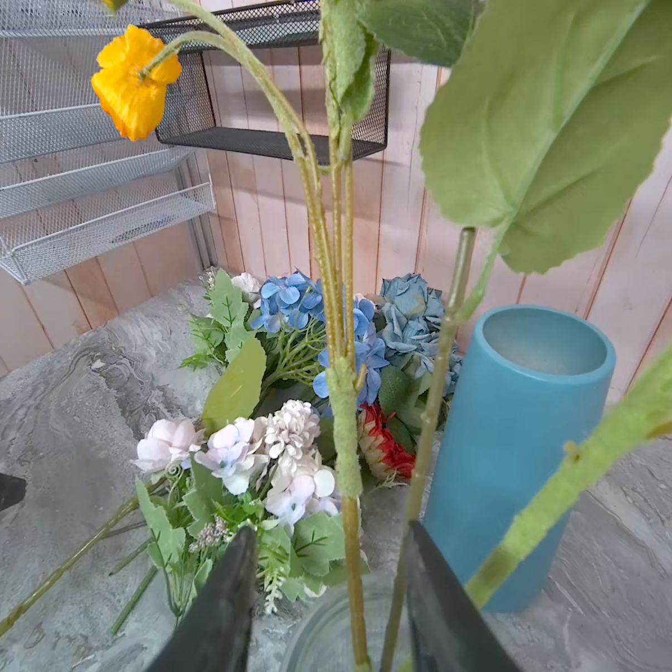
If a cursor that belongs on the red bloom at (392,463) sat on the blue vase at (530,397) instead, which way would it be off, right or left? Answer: right
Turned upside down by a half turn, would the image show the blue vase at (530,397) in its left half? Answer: yes
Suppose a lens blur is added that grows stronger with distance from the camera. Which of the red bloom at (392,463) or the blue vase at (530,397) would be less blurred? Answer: the blue vase
